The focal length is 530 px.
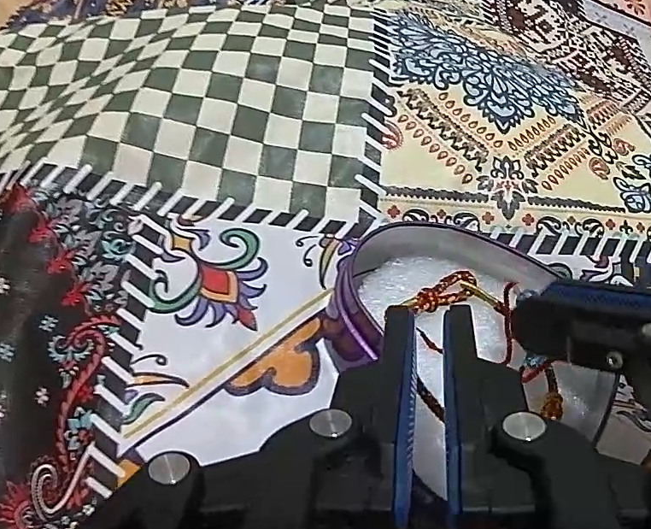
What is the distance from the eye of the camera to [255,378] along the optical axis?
6.67 inches

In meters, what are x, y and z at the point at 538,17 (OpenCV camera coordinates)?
(0.230, -0.273, 0.500)

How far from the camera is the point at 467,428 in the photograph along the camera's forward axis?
0.277ft

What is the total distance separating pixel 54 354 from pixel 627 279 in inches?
9.18

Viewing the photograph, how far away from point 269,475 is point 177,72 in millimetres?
192

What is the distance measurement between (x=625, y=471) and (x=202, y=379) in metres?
0.130

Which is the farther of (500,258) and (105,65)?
(105,65)

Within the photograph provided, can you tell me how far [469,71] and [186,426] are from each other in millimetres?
207

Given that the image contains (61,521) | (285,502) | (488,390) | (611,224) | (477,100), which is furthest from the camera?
(477,100)

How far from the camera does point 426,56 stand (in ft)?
0.811

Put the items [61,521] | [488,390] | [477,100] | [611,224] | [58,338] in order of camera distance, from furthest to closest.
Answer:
[477,100] → [611,224] → [58,338] → [61,521] → [488,390]

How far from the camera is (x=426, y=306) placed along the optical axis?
0.560 feet

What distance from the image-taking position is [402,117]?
0.752ft

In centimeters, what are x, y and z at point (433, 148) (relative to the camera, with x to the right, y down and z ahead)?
(4.7, -5.1, 22.3)

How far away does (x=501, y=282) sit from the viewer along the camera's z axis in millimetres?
182

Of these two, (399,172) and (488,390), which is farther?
(399,172)

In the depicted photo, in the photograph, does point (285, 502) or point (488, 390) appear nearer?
point (285, 502)

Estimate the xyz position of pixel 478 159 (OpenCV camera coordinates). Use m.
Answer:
(0.067, -0.046, 0.219)

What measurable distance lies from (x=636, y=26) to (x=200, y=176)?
2.081 feet

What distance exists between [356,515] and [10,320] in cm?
15.8

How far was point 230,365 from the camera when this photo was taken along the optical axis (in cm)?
16.9

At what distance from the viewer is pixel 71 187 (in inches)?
7.42

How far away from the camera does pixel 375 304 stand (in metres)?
0.168
